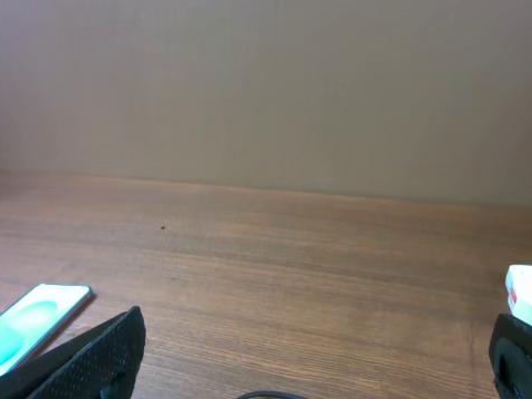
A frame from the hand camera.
How far must the end effector move forward until its tips are level with the phone at (2,345)?
1: 0.296 metres
2: 0.169 metres
3: 0.903 metres
4: 0.517 metres
2
How far must I translate sideways so my jaws align with the phone at (2,345)?
1: 0.292 metres right
2: 0.292 metres left
2
To get the phone at (2,345) straight ahead of the gripper, up or down in its camera view?
1: up
2: down
2
